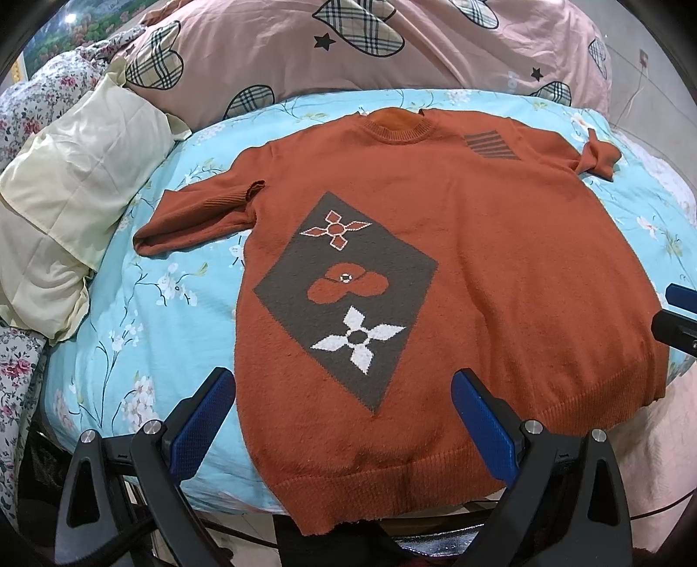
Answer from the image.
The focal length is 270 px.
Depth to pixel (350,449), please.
16.2 cm

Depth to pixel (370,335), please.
20.8 cm

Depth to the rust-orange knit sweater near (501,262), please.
22.9 cm

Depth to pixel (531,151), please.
32.4 cm

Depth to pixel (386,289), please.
23.2 cm

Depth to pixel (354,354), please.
19.9 cm

